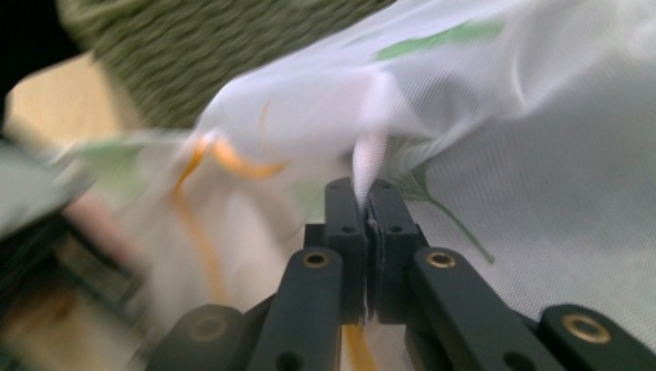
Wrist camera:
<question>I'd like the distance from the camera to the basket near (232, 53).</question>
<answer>approximately 0.264 m</answer>
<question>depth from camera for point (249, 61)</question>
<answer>approximately 0.275 m</answer>
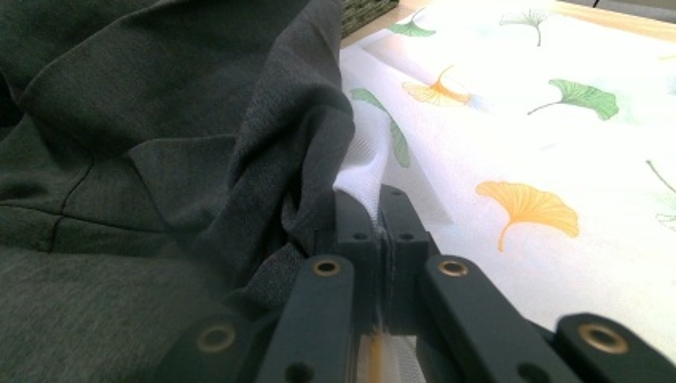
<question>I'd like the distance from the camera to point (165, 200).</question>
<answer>approximately 0.211 m</answer>
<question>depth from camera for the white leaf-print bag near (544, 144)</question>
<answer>approximately 0.233 m</answer>
